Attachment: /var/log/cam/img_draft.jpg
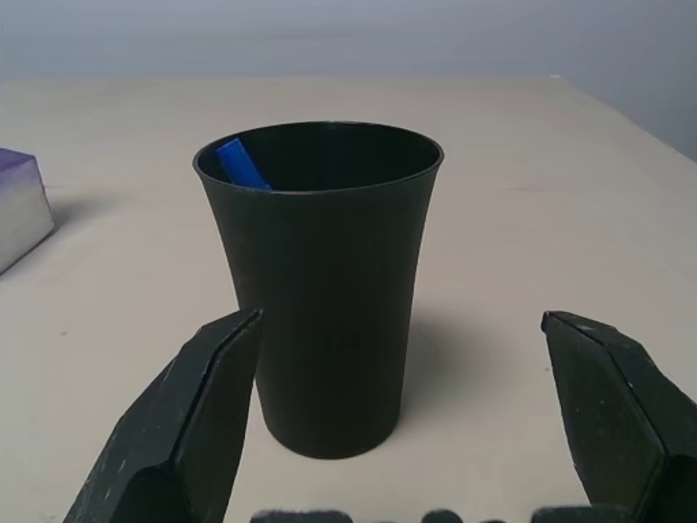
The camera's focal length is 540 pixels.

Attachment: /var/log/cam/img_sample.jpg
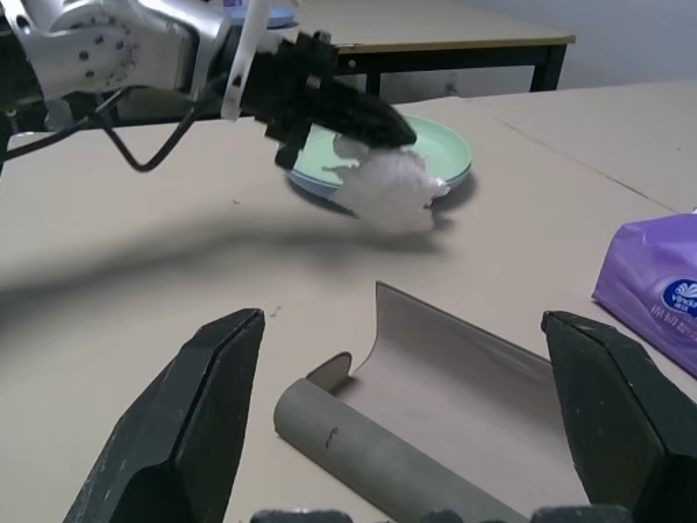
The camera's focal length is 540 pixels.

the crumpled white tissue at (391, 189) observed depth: 0.39 meters.
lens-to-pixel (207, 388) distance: 0.09 meters.
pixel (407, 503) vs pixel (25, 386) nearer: Pixel (407, 503).
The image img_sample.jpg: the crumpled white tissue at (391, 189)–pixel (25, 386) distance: 0.26 meters.
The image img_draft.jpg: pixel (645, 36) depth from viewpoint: 1.30 meters.
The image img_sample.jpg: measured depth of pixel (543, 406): 0.25 meters.
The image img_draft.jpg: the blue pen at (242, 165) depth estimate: 0.20 meters.
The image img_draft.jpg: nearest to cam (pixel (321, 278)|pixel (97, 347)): Pixel (321, 278).
